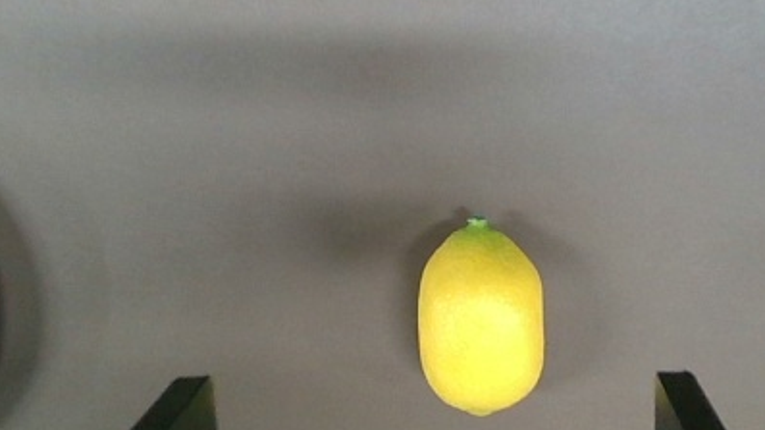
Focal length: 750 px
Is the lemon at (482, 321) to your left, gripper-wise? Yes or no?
No.
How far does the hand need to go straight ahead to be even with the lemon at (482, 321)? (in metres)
0.155m.
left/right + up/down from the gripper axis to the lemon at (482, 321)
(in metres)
0.011m to the right, 0.050m down.
